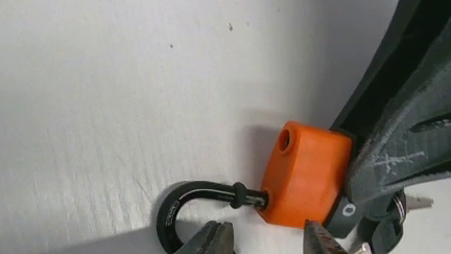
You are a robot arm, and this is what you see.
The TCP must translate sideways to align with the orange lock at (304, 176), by 0.6 inches right.
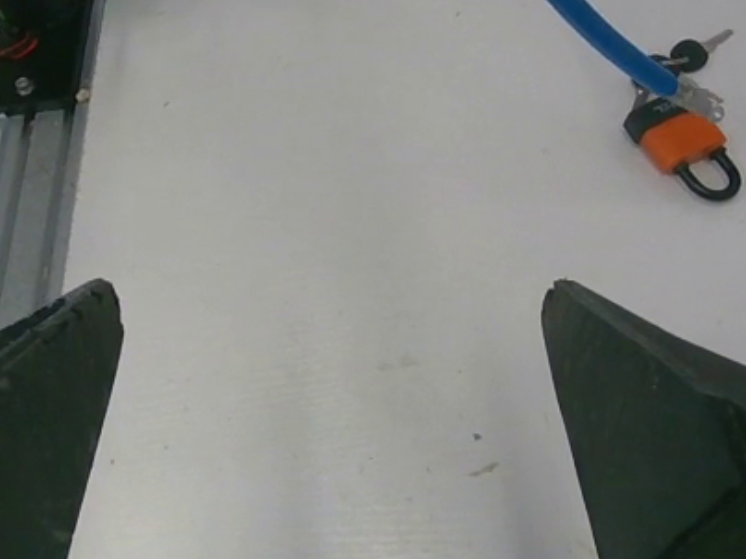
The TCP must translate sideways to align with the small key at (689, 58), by 9.2 inches right.
